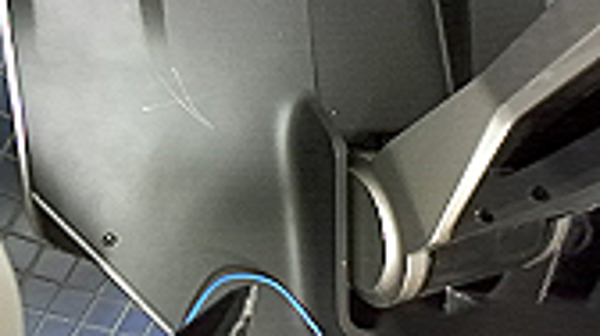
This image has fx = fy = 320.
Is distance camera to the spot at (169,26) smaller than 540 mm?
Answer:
Yep
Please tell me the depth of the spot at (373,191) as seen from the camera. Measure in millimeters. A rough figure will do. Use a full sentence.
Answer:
Looking through the camera, the spot at (373,191) is about 236 mm away.
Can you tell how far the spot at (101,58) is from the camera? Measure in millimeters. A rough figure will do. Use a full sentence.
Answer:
The spot at (101,58) appears at a camera distance of 237 mm.
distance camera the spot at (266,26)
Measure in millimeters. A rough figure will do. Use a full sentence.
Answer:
The distance between the lens and the spot at (266,26) is 278 mm.
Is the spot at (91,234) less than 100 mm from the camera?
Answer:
Nope
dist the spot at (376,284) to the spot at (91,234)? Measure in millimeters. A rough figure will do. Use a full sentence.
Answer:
The actual distance between the spot at (376,284) and the spot at (91,234) is close to 217 mm.
